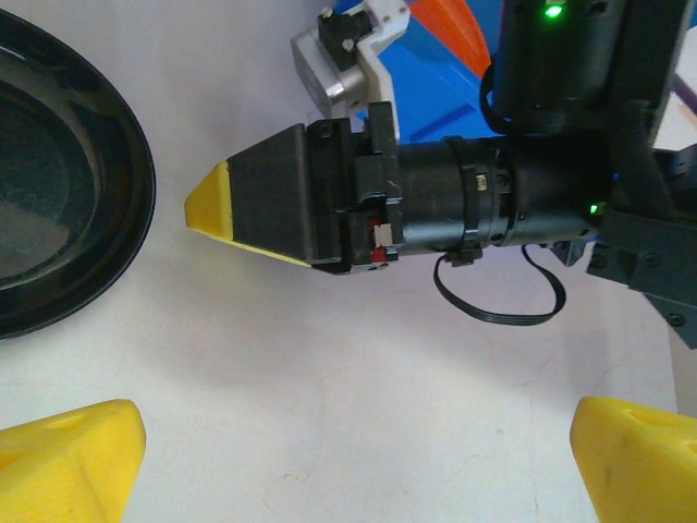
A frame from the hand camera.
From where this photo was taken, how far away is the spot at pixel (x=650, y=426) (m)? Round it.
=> 0.07 meters
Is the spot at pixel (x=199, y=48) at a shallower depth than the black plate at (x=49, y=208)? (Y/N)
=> N
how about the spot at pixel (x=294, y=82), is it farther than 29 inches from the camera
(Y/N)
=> N
